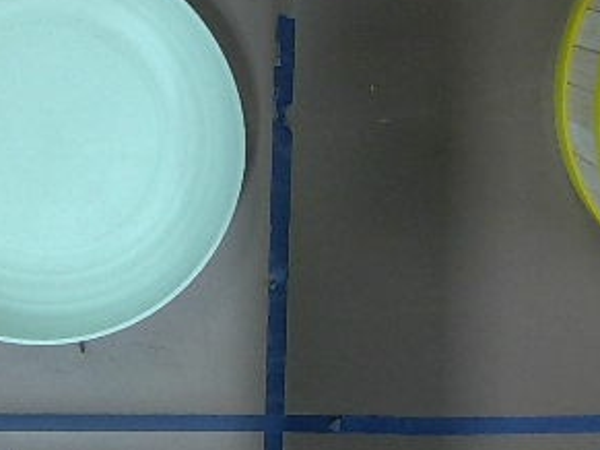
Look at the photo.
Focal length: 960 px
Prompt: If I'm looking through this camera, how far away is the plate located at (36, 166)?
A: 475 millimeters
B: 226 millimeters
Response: A: 475 millimeters

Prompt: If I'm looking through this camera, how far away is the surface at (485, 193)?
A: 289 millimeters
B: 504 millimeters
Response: B: 504 millimeters

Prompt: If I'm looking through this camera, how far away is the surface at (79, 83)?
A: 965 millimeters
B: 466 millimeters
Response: B: 466 millimeters

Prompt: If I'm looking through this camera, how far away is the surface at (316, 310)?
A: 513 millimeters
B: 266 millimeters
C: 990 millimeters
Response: A: 513 millimeters

